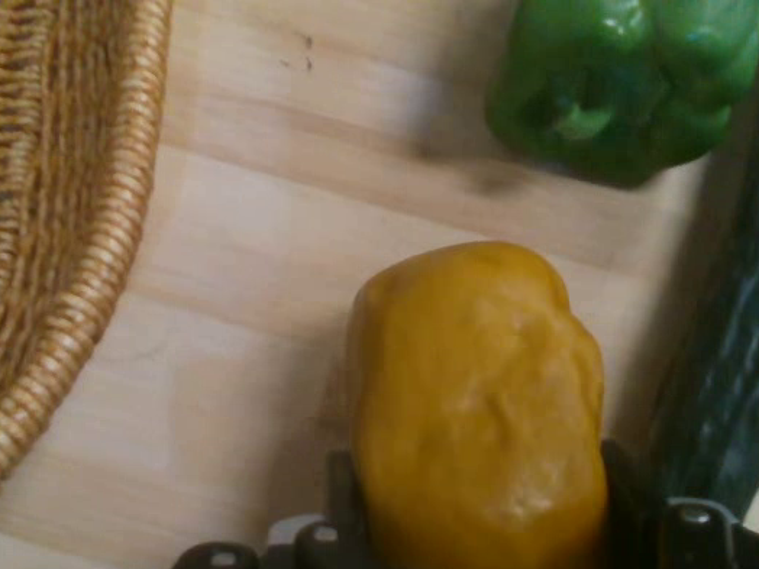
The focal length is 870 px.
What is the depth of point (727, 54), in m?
0.22
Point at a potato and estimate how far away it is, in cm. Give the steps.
Pixel: (481, 433)
Opposite edges: (350, 439), (599, 432)
Size in pixels = sqrt((599 - 350)^2 + (439 - 432)^2) = 249 px
Real size: about 4.5 cm
Depth = focal length * real size / size in pixels = 870 * 4.5 / 249 = 15.7 cm
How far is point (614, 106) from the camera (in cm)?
23.3
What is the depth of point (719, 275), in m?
0.23
